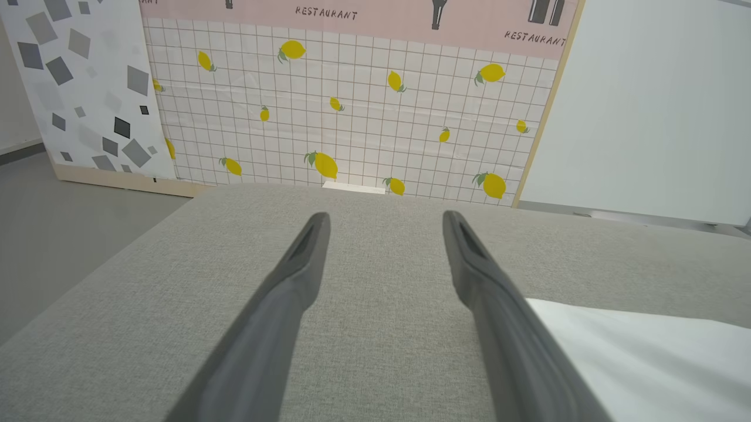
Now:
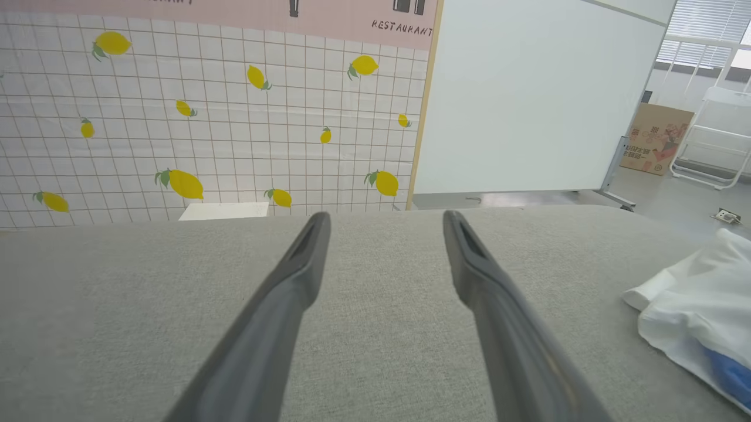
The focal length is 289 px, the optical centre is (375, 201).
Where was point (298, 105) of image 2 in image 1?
[425, 107]
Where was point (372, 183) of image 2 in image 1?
[479, 183]
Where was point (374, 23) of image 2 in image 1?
[507, 34]
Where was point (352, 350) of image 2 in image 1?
hidden
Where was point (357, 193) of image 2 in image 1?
[463, 191]
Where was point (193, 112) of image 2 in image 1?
[341, 108]
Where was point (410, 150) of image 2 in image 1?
[524, 156]
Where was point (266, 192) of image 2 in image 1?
[385, 180]
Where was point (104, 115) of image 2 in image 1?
[277, 104]
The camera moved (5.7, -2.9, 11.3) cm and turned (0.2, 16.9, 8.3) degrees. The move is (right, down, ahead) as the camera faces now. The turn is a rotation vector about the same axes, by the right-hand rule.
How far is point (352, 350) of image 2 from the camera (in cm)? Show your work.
Match in image 1: hidden, so can't triangulate
Depth by eye ≈ 21.8 cm
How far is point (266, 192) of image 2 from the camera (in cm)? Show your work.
Match in image 1: (385, 180)
Lens distortion: small
With the camera's turn undone = (385, 180) rotated by (-0.2, -16.9, -8.3) degrees = (295, 185)
Shift in x = 295 - 266 = 29 px
Pixels from centre = 295 - 375 = -80 px
Depth = (focal length · move right - pixels from centre · move ahead) / shift = (289 · 5.7 - (-80) · 11.3) / 29 = (1647.3 - (-904)) / 29 = 2551.3 / 29 = 88.0 cm
